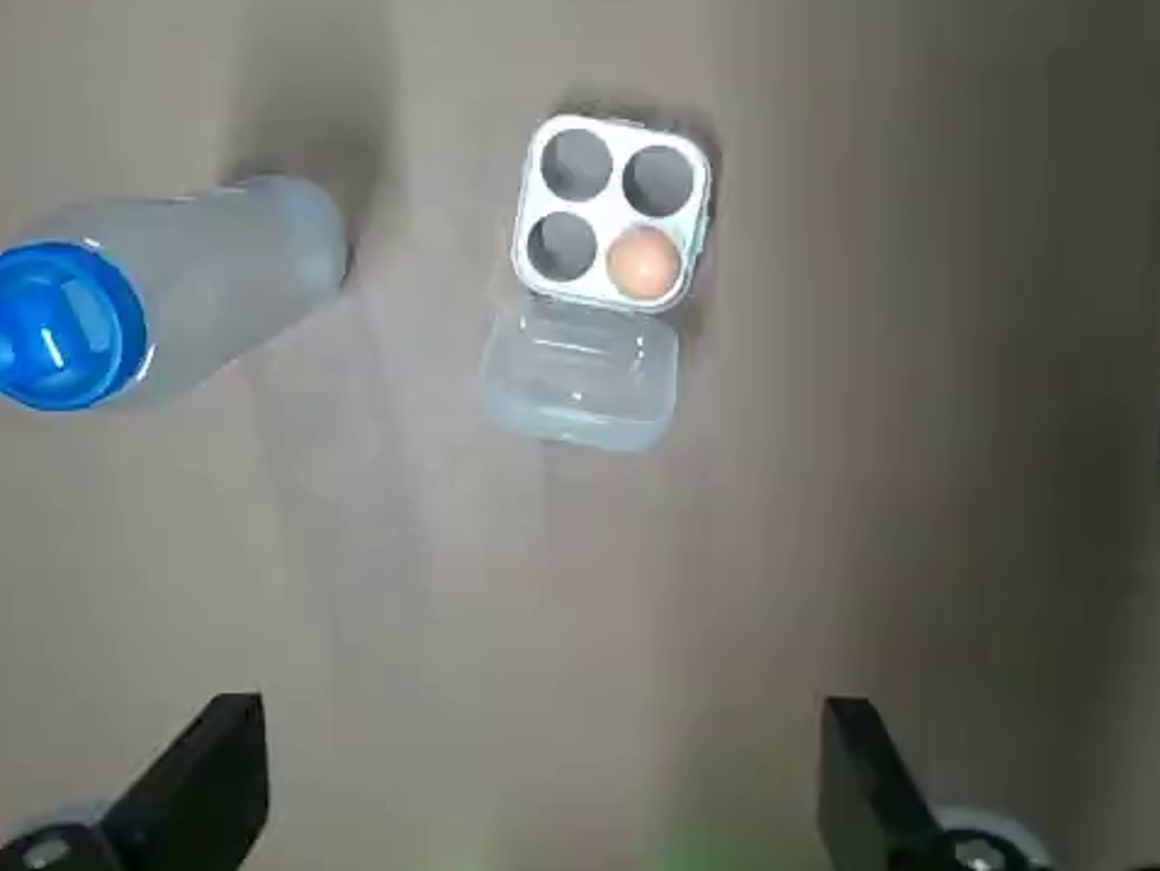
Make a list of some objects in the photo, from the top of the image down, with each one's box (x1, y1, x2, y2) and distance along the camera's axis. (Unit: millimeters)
egg carton: [511, 114, 713, 314], 553 mm
white tray: [511, 114, 713, 314], 542 mm
brown egg: [606, 226, 681, 302], 523 mm

